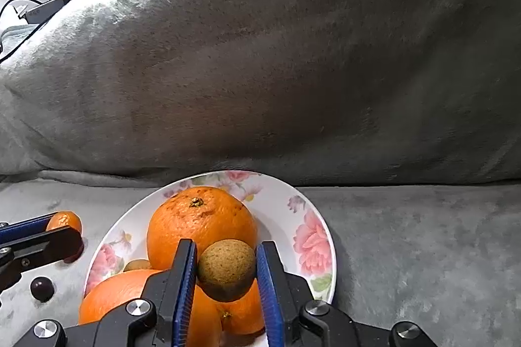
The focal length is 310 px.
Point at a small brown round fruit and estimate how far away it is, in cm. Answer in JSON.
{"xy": [227, 262], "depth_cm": 11.2}
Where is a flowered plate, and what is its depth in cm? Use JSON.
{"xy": [288, 220], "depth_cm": 20.7}
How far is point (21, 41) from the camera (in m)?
0.27
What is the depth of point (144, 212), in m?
0.25
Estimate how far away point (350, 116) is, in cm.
20.2
